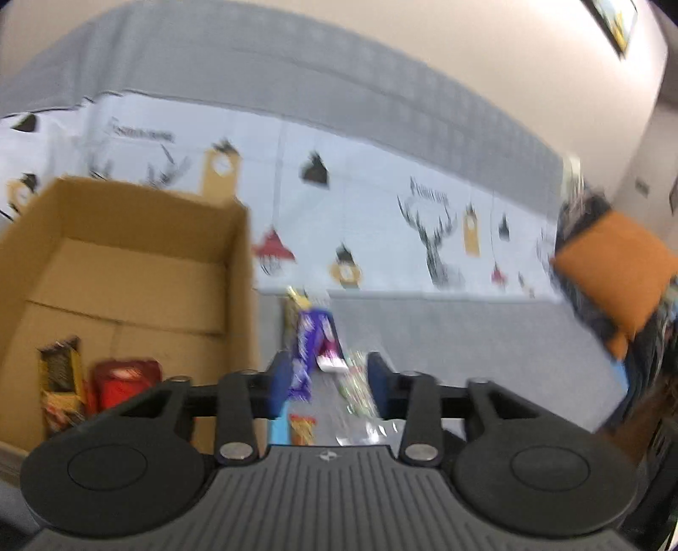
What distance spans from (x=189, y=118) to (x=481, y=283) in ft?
2.388

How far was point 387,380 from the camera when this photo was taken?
103 millimetres

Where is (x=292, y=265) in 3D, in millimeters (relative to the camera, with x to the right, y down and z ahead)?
(-68, -30, 521)

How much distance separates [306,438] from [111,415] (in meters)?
0.277

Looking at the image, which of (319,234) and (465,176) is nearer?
(319,234)

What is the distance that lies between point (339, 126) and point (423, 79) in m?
0.276

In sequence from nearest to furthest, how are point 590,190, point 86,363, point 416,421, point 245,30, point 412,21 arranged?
point 416,421
point 86,363
point 245,30
point 412,21
point 590,190

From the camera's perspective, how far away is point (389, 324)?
51.1 cm

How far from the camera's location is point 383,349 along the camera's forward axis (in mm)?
463

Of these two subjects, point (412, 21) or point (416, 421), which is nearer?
point (416, 421)

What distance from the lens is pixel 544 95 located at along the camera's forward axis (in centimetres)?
75.9

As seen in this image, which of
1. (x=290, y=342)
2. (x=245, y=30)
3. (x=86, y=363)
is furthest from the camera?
(x=245, y=30)

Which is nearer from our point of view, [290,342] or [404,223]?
[290,342]

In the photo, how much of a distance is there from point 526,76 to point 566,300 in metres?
0.770

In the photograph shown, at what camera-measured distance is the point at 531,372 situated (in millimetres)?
526

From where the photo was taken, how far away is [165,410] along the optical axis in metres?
0.071

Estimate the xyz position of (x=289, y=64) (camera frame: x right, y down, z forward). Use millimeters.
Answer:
(-84, -427, 500)

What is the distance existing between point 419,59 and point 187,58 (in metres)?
0.563

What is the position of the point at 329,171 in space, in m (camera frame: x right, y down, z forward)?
(-0.007, -0.209, 0.562)

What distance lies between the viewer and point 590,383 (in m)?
0.556

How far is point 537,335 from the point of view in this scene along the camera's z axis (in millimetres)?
638

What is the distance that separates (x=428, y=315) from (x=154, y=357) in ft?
1.503

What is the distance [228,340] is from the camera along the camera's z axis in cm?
33.7
